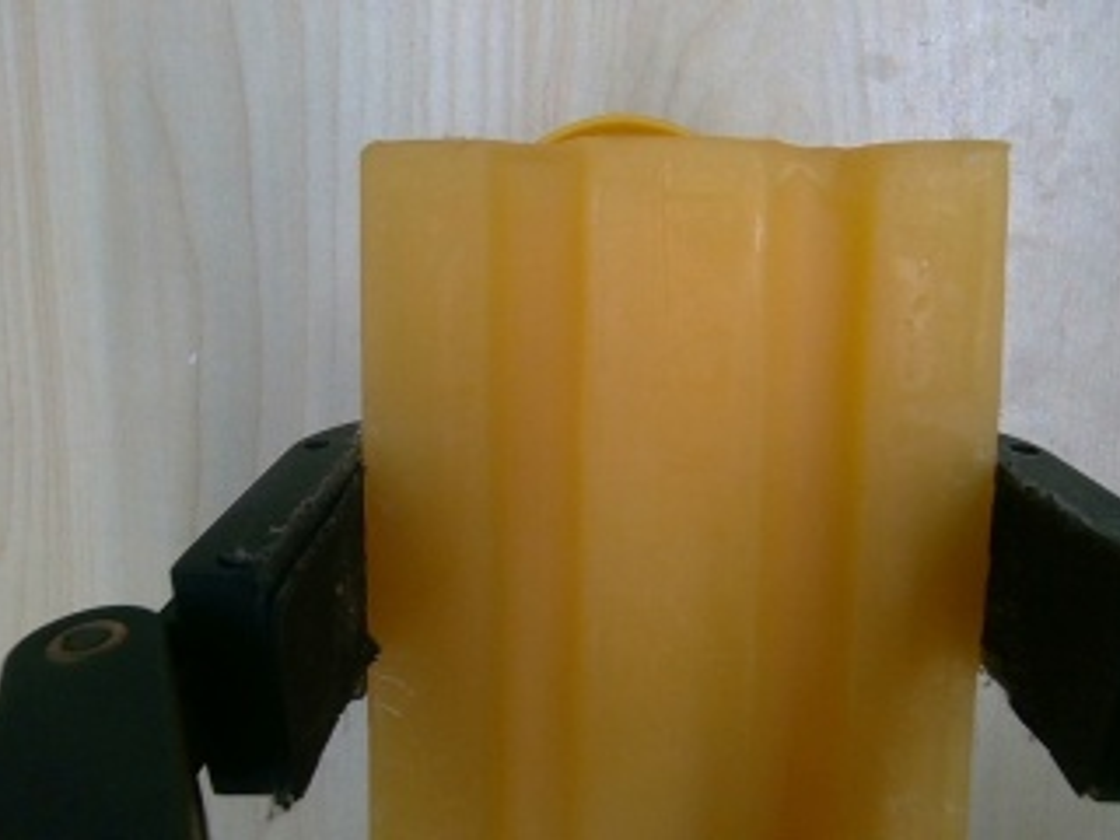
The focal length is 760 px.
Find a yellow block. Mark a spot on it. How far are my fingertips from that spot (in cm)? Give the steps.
Where the fingertips would meet: pixel (656, 470), depth ≈ 11.4 cm
Yellow block: pixel (680, 316), depth ≈ 7.1 cm
Forward = object depth - fingertip depth = 7.1 - 11.4 = -4.3 cm
Right of the fingertips ≈ -0.1 cm
Down from the fingertips ≈ -1.7 cm
Straight-line distance = √(forward² + right² + down²) = √((-4.3)² + (-0.1)² + (-1.7)²) = 4.6 cm
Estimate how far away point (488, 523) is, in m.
0.076
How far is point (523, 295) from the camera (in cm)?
7.2
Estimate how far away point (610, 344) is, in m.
0.071
